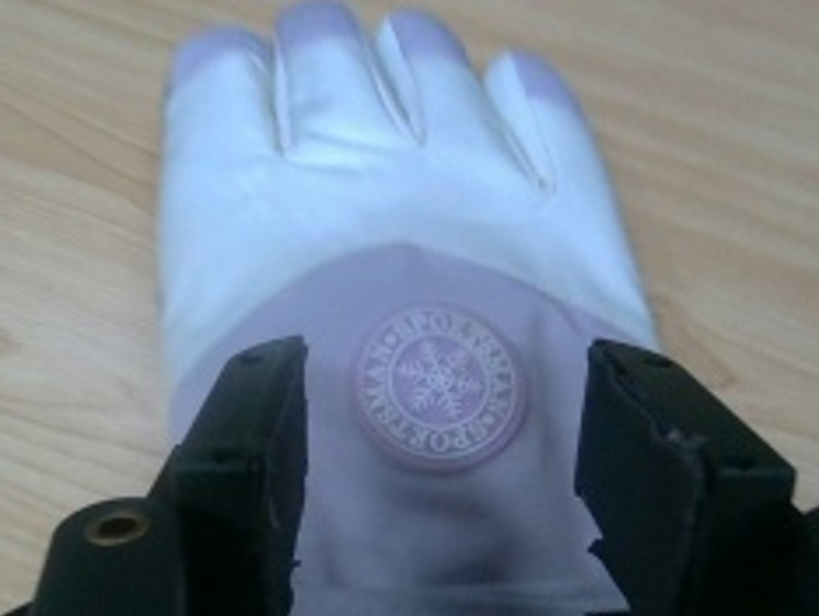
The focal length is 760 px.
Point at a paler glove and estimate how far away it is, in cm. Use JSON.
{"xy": [400, 299], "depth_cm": 13.7}
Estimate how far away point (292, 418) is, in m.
0.091
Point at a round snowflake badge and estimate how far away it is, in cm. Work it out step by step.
Location: (439, 383)
Edge pixels: (358, 388), (519, 388)
Apparent span = 519 − 358 = 161 px
Real span ≈ 2.8 cm
Depth = focal length × real span / apparent span = 760 × 2.8 / 161 = 13.2 cm
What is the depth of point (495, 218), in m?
0.159
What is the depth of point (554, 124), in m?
0.180
